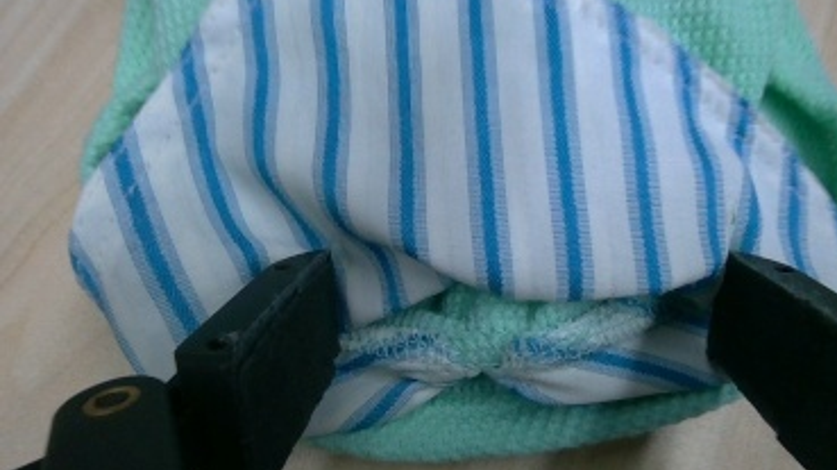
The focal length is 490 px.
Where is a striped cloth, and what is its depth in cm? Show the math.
Location: (454, 128)
Edge pixels: (80, 204), (831, 204)
Apparent span = 831 - 80 = 751 px
True span: about 13.7 cm
Depth = focal length * true span / apparent span = 490 * 13.7 / 751 = 8.9 cm
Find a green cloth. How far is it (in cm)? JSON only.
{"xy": [729, 14], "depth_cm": 10.1}
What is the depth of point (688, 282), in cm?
8.4
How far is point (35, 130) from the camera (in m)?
0.117
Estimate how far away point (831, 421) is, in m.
0.066
